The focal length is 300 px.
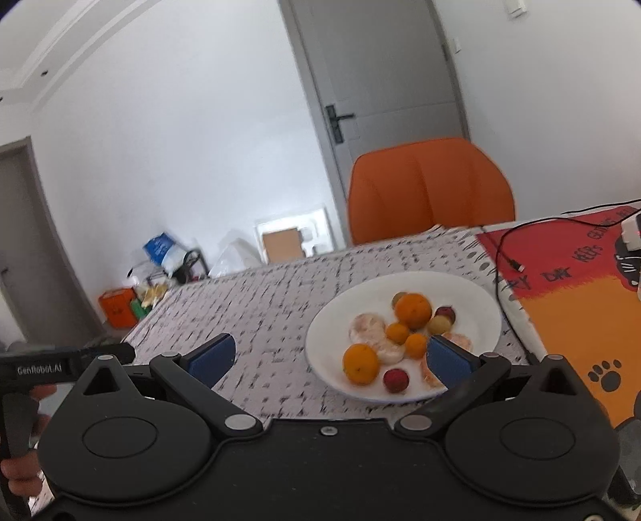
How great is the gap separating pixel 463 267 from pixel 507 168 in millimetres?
1086

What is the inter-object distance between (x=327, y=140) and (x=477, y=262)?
1418 millimetres

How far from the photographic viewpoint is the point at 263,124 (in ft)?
5.254

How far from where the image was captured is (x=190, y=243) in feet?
6.495

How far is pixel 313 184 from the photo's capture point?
1.735m

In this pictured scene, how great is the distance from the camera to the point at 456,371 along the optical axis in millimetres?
95

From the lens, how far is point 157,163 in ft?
5.699

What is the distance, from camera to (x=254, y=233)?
6.253ft

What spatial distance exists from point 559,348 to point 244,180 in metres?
1.821

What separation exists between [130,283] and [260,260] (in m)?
1.065

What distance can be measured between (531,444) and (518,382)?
34mm

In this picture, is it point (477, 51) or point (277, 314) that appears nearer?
point (277, 314)

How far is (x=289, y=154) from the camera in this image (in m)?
1.673

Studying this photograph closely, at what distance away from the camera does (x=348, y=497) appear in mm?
37

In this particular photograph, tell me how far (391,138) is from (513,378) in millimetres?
1708

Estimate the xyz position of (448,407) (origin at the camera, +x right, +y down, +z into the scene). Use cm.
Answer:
(2.8, 3.3, 6.0)

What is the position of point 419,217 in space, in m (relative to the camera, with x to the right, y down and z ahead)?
(0.249, -0.131, 0.799)

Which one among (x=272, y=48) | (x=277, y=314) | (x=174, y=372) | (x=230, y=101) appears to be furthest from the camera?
(x=230, y=101)

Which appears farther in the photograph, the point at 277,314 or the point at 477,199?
the point at 477,199

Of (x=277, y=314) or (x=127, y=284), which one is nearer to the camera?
(x=277, y=314)

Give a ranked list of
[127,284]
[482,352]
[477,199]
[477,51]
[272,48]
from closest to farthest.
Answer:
1. [482,352]
2. [477,199]
3. [477,51]
4. [272,48]
5. [127,284]

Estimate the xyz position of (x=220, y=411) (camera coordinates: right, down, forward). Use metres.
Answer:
(-0.025, 0.033, 0.059)

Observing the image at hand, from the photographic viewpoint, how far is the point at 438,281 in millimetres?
351
